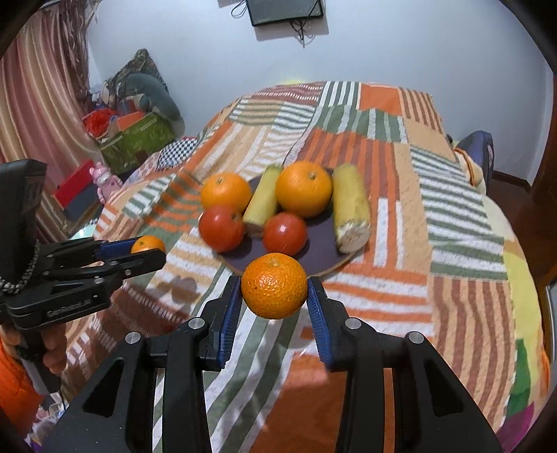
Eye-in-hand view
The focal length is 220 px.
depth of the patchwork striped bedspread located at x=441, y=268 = 6.7 inches.
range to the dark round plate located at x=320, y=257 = 8.3 inches.
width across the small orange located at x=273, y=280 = 1.3 inches.
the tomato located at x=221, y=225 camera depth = 8.2 inches.
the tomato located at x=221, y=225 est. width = 2.0 inches.
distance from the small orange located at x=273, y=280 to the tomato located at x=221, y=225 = 4.8 inches.
